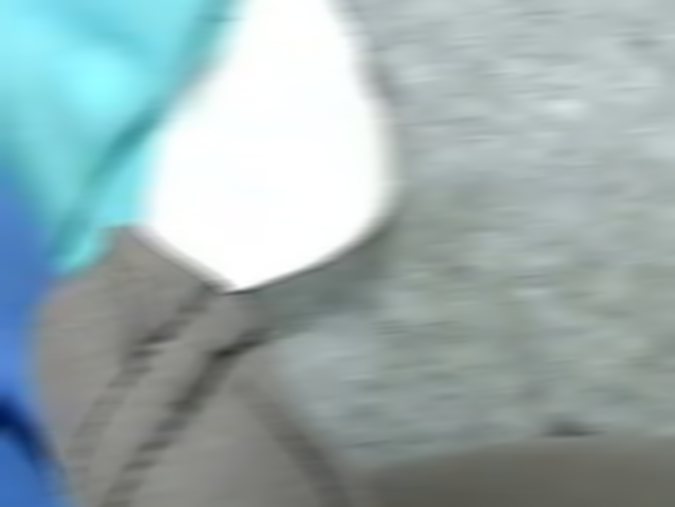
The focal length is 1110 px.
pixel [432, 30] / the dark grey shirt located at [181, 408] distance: 11.8 cm
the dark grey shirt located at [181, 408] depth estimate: 11.8 cm
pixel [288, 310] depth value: 20.9 cm
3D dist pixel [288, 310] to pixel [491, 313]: 3.8 cm
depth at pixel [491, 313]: 21.5 cm
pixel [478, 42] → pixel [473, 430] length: 7.2 cm
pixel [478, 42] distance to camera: 21.7 cm
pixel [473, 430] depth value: 21.3 cm
